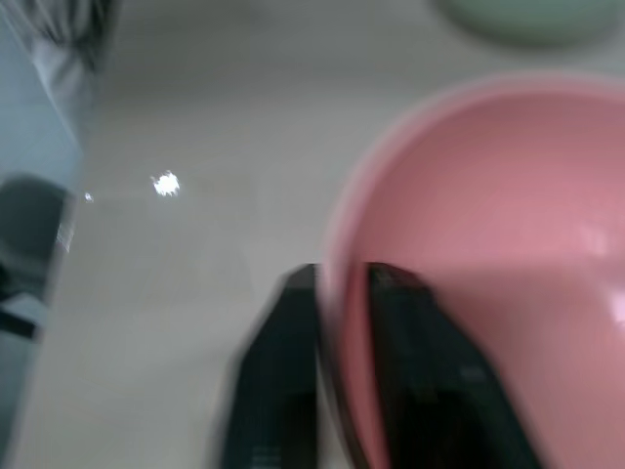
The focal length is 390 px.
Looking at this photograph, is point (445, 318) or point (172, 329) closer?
point (445, 318)

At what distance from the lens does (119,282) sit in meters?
0.14

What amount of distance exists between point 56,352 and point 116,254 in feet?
0.13

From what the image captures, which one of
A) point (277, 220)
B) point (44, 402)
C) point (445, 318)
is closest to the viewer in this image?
point (445, 318)

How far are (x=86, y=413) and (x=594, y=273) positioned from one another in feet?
0.55

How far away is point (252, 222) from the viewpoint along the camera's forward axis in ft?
0.52

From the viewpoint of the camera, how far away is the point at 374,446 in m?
0.07

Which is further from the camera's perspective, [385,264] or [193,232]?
[193,232]

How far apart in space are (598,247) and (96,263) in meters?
0.18

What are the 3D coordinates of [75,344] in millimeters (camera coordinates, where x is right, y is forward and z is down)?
(-78, 129, 37)

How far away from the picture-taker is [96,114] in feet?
0.59

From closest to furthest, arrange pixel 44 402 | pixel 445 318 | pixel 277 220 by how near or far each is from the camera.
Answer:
pixel 445 318, pixel 44 402, pixel 277 220

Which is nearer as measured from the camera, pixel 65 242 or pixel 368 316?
pixel 368 316

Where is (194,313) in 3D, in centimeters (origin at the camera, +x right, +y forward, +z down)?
(-4.0, 13.8, 2.8)

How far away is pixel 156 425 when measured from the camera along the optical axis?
0.12m

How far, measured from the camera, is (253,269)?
0.15 metres

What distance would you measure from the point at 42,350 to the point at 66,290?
0.02 m

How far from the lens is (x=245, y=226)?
0.16 meters

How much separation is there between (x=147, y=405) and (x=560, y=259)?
14.0cm

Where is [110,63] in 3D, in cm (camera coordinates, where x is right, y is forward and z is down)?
(-10.2, 19.8, -8.9)

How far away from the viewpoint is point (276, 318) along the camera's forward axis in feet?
0.24

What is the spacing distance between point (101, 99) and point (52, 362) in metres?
0.12

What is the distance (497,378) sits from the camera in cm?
6.6
